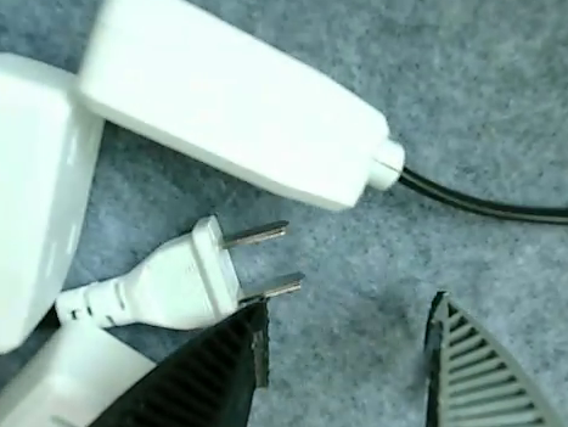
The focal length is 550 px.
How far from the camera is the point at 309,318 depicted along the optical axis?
14.2 centimetres

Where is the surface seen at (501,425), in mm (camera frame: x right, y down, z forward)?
(35, 34, 86)

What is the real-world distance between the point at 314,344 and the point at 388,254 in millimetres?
31

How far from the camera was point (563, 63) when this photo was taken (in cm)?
13.3

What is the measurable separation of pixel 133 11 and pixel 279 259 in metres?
0.067

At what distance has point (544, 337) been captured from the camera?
0.147m

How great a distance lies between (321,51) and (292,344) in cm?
7.4

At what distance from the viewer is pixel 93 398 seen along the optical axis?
4.62 inches

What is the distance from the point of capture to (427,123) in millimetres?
133

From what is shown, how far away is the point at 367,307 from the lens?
0.466 ft

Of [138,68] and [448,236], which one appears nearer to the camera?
[138,68]

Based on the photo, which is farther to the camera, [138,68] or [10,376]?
[10,376]

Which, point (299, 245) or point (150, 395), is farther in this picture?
point (299, 245)

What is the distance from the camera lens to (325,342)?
5.64 inches

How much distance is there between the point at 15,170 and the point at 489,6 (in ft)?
0.356

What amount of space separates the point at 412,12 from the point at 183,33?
5.8 centimetres

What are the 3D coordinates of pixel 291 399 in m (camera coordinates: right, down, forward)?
(0.002, 0.050, 0.145)

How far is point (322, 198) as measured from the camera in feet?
0.341

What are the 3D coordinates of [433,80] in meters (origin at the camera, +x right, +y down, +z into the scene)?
(0.036, -0.032, 0.132)

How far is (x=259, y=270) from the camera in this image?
0.458 ft

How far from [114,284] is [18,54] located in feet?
0.186
